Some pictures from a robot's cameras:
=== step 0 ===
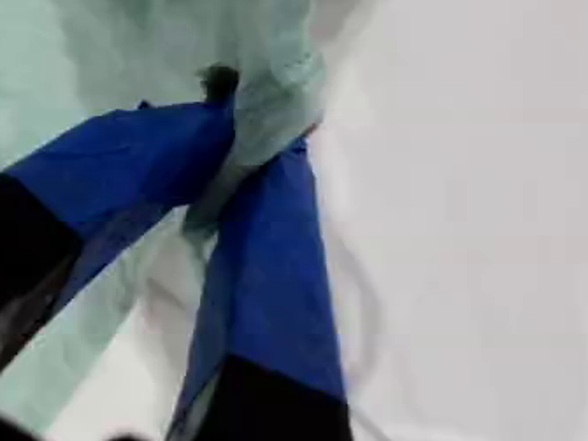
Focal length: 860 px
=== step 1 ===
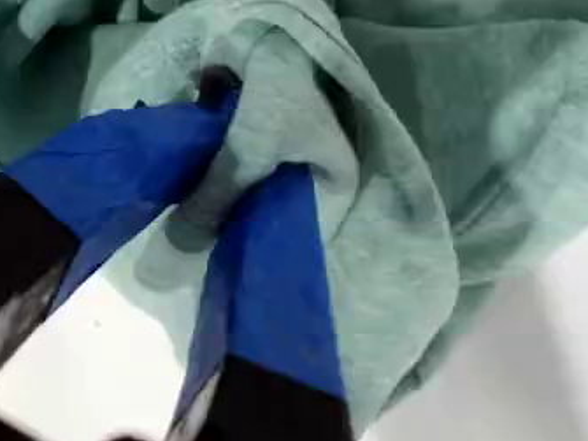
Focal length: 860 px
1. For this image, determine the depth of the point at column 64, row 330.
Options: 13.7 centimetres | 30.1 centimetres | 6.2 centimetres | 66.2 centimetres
30.1 centimetres
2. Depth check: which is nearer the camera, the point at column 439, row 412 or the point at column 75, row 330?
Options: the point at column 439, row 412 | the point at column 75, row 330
the point at column 439, row 412
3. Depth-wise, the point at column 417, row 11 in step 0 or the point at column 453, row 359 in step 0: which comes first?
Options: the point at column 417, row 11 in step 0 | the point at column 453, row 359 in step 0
the point at column 417, row 11 in step 0
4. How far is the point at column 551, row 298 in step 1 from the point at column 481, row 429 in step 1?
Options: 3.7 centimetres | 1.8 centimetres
3.7 centimetres
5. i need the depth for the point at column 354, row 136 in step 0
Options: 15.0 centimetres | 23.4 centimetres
23.4 centimetres
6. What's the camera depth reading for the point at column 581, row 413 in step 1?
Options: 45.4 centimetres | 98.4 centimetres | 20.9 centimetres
20.9 centimetres
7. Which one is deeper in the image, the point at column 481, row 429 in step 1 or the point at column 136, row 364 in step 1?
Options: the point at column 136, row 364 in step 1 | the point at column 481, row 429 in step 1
the point at column 136, row 364 in step 1
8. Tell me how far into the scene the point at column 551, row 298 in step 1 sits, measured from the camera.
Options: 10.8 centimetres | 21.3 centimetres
21.3 centimetres
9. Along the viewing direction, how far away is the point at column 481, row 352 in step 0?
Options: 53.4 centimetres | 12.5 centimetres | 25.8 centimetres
25.8 centimetres
